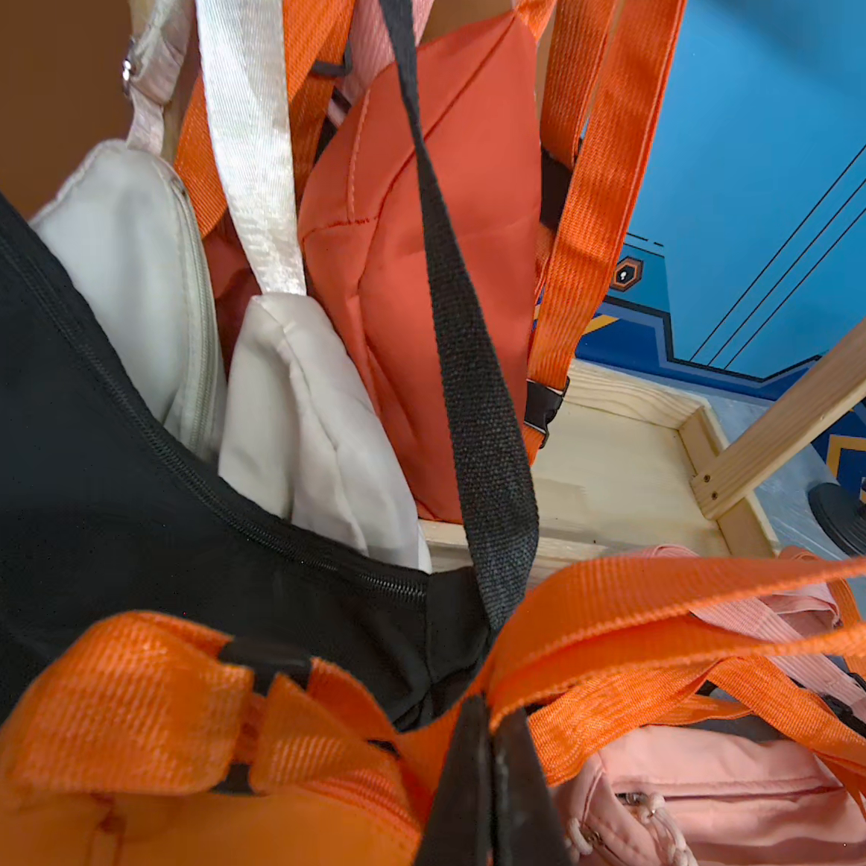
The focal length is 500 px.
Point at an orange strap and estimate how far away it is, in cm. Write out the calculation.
Pixel: (611, 162)
Opposite edges: (571, 181), (636, 199)
Size in the image = sqrt((636 - 571)^2 + (199 - 181)^2) = 67 px
Actual size: about 3.8 cm
Depth = focal length * actual size / size in the image = 500 * 3.8 / 67 = 28.4 cm
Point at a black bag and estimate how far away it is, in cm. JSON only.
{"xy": [5, 510], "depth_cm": 16.6}
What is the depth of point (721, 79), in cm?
46.6
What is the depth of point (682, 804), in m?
0.279
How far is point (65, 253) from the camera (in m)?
0.190
